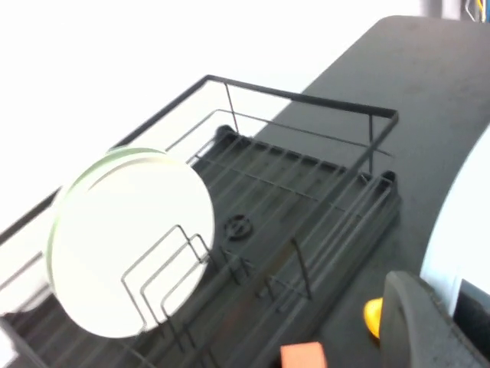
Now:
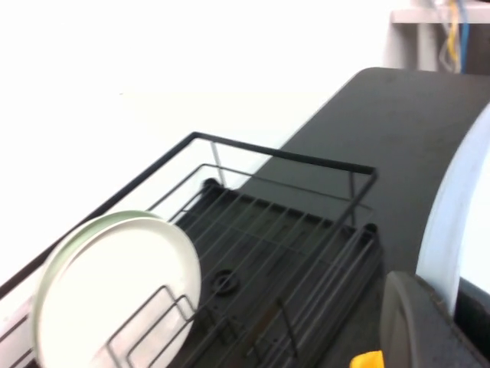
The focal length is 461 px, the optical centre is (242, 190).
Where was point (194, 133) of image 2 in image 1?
[207, 75]
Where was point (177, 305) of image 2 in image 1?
[190, 244]
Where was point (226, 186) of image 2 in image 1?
[240, 133]
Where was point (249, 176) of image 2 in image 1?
[264, 122]
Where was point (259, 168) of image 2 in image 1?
[277, 115]
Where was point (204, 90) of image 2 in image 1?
[221, 30]
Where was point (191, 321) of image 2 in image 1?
[205, 263]
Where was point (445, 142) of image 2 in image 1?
[469, 91]
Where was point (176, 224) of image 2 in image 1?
[189, 167]
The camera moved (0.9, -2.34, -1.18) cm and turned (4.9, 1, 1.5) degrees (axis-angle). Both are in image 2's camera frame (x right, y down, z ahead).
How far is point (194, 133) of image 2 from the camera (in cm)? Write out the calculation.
Match in image 1: (207, 75)
Lens distortion: small
Corrected for the turn = (207, 75) rotated by (-4.9, -1, -1.5) degrees = (197, 117)
Disparity in y = 117 - 133 = -16 px
Pixels from centre = 117 - 190 = -73 px
Depth = (focal length * move down - pixels from centre * move ahead) / disparity = (461 * (-2.34) - (-73) * (-1.18)) / (-16) = (-1078.74 - 86.14) / (-16) = -1164.88 / (-16) = 72.8 cm
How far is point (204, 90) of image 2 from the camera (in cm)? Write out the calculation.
Match in image 1: (221, 30)
Lens distortion: small
Corrected for the turn = (221, 30) rotated by (-4.9, -1, -1.5) degrees = (210, 74)
Disparity in y = 74 - 90 = -16 px
Pixels from centre = 74 - 190 = -116 px
Depth = (focal length * move down - pixels from centre * move ahead) / disparity = (461 * (-2.34) - (-116) * (-1.18)) / (-16) = (-1078.74 - 136.88) / (-16) = -1215.62 / (-16) = 76.0 cm
